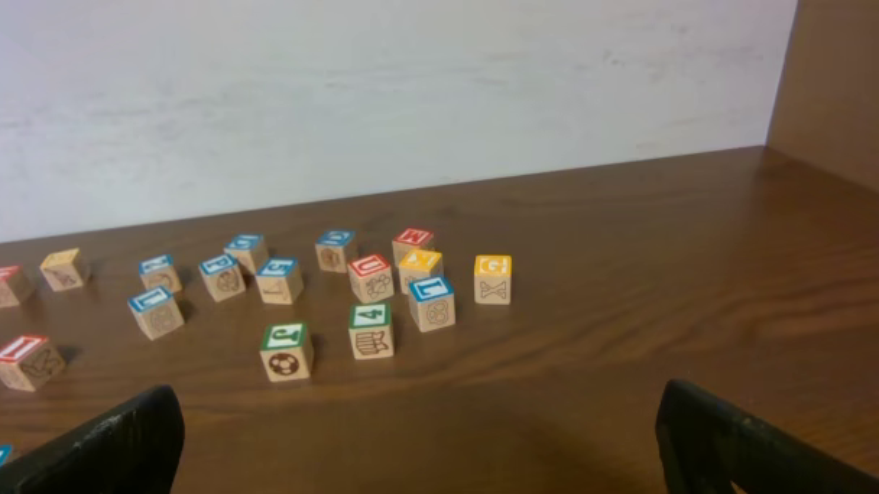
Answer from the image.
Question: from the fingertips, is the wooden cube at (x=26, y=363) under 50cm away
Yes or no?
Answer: yes

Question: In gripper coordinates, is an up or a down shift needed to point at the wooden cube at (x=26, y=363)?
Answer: down

